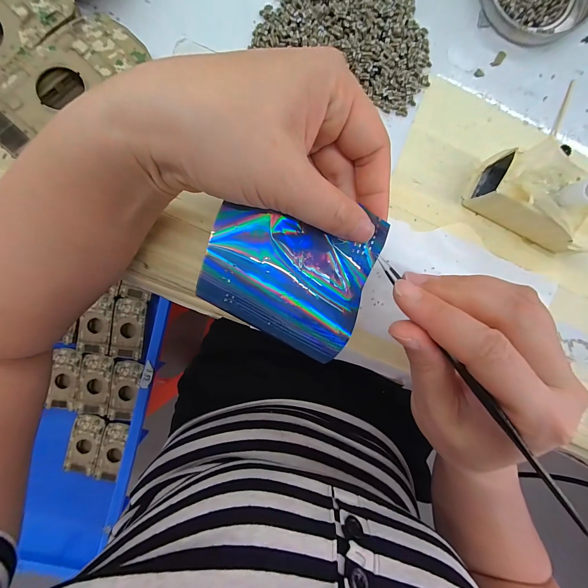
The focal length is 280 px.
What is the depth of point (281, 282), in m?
0.129
